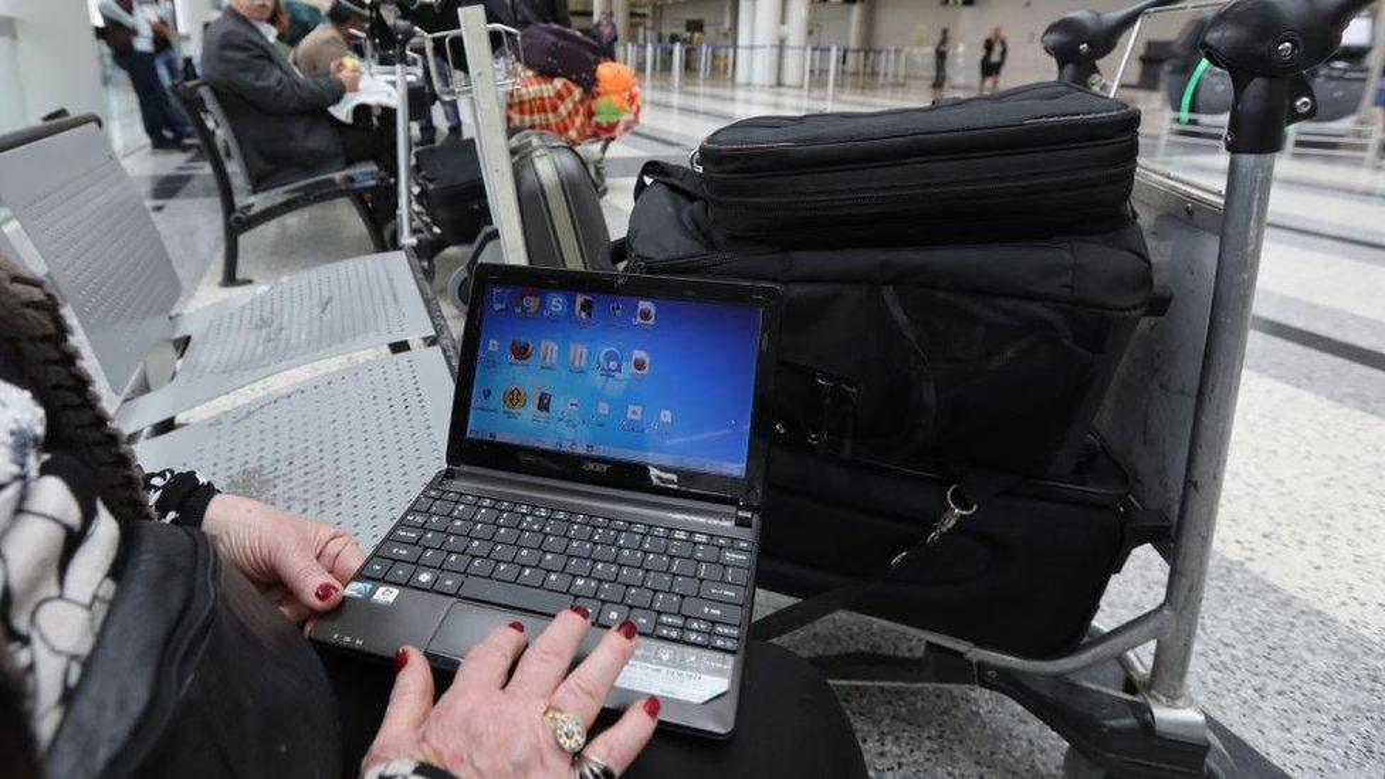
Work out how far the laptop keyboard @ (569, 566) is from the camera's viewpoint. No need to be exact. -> Roughly 646 mm
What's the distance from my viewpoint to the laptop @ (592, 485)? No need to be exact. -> Roughly 713 mm
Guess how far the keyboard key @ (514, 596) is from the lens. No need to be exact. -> Roughly 625 mm
